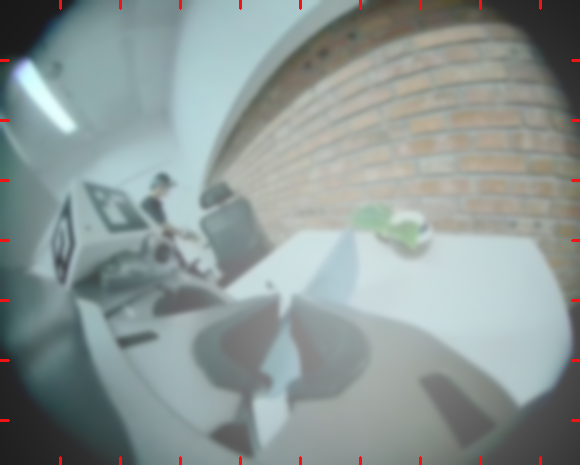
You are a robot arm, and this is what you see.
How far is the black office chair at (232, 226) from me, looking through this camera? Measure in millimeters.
Approx. 1160 millimeters.
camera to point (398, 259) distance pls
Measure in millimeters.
Approx. 260 millimeters.
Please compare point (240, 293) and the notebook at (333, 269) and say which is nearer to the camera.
The notebook at (333, 269).
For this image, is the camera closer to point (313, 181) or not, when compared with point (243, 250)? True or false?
True.
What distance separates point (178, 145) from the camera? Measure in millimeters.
Approx. 1791 millimeters.
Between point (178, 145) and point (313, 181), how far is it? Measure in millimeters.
Approx. 2636 millimeters.
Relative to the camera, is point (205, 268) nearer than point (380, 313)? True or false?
False.
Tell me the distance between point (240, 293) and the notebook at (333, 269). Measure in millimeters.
Approx. 336 millimeters.
